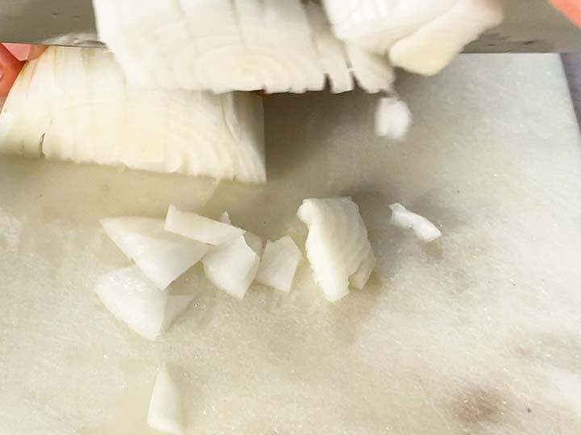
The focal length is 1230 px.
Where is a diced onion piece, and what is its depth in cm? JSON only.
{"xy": [129, 120], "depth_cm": 30.3}
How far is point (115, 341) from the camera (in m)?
0.29
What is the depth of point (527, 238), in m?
0.29
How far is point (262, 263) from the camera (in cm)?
29.2
